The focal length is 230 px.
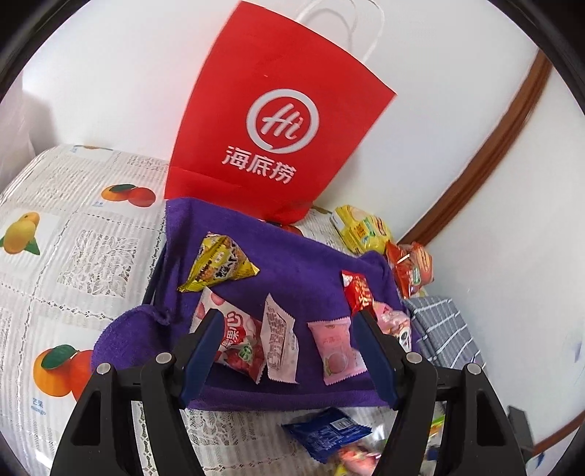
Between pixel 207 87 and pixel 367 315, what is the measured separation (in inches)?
9.85

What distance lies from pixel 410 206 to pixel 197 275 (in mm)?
602

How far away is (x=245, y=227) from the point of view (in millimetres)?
269

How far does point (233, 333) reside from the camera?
0.17 meters

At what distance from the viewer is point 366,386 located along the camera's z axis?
0.21 metres

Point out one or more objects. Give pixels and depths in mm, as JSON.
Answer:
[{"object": "white sachet", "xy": [280, 341], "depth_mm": 177}, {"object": "red paper bag", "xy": [278, 121], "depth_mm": 226}, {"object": "strawberry packet", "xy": [234, 337], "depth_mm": 171}, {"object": "pink sweet", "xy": [338, 348], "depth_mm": 211}]

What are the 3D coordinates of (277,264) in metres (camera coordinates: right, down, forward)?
(-0.013, 0.014, 0.284)

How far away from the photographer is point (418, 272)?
42.1cm

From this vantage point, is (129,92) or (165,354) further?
(129,92)

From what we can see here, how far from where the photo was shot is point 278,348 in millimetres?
171

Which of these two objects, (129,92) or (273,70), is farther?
(129,92)

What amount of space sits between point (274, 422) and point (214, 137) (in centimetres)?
29.7

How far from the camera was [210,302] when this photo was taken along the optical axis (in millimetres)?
182

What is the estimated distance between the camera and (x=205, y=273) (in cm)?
18.6

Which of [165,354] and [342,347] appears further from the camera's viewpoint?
[342,347]

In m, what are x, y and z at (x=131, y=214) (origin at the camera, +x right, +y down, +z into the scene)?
(-0.190, -0.047, 0.221)

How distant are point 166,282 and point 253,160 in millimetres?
176

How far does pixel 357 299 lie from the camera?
0.29 m
